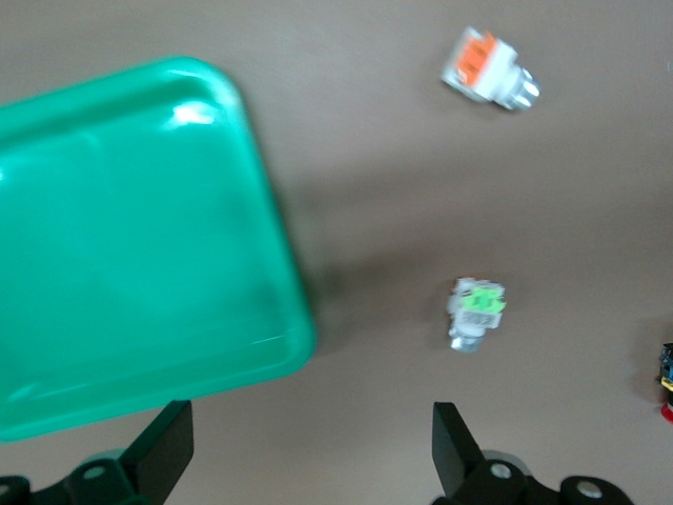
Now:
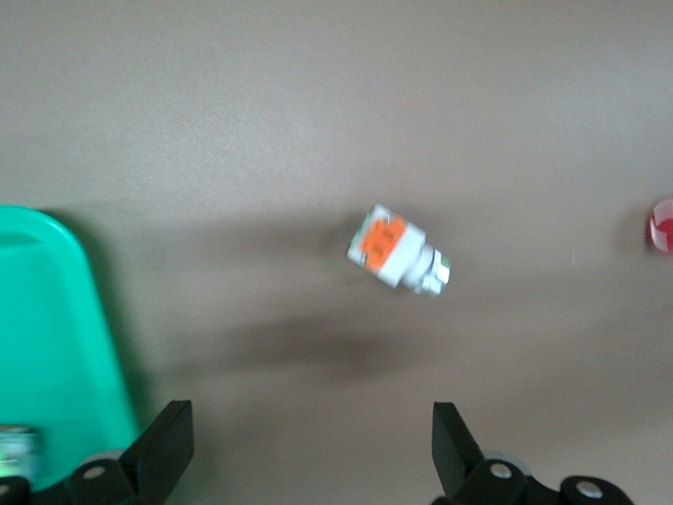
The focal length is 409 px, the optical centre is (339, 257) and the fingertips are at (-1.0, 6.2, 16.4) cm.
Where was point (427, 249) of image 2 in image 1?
[517, 70]
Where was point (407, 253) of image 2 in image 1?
[499, 71]
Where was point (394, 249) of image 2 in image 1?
[487, 67]
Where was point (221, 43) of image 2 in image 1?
out of view
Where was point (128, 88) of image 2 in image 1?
out of view
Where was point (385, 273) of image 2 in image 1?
[479, 90]
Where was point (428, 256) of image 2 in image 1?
[518, 76]
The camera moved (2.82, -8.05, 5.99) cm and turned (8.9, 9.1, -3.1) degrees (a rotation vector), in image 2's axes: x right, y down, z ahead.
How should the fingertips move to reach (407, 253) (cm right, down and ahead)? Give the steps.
Same point in image 1: (499, 71)
Lens distortion: small
Corrected for the turn = (499, 71) rotated by (-8.9, -9.1, 3.1) degrees = (429, 156)
Shift in y = 156 - 253 = -97 px
Pixels from centre = 156 - 257 = -101 px
Depth = (focal length * move down - pixels from centre * move ahead) / shift = (409 * (-8.05) - (-101) * 5.99) / (-97) = (-3292.45 - (-604.99)) / (-97) = -2687.46 / (-97) = 27.7 cm
Right of the camera = (x - centre x) * depth / focal length = (407 - 339) * 27.7 / 409 = 4.6 cm
Down from the camera = (y - centre y) * depth / focal length = (253 - 257) * 27.7 / 409 = -0.3 cm
From the fingertips = (right, down, depth) - fingertips = (4.6, -0.3, 27.7) - (-1.0, 6.2, 16.4) = (5.6, -6.5, 11.3) cm
Is that point where the fingertips would close? no
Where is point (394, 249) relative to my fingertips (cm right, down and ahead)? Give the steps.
Same point in image 1: (487, 67)
Lens distortion: small
Corrected for the turn = (487, 67) rotated by (-8.9, -9.1, 3.1) degrees = (418, 152)
Shift in y = 152 - 249 = -97 px
Pixels from centre = 152 - 257 = -105 px
Depth = (focal length * move down - pixels from centre * move ahead) / shift = (409 * (-8.05) - (-105) * 5.99) / (-97) = (-3292.45 - (-628.95)) / (-97) = -2663.5 / (-97) = 27.5 cm
Right of the camera = (x - centre x) * depth / focal length = (394 - 339) * 27.5 / 409 = 3.7 cm
Down from the camera = (y - centre y) * depth / focal length = (249 - 257) * 27.5 / 409 = -0.5 cm
From the fingertips = (right, down, depth) - fingertips = (3.7, -0.5, 27.5) - (-1.0, 6.2, 16.4) = (4.7, -6.7, 11.1) cm
Is that point where the fingertips would close? no
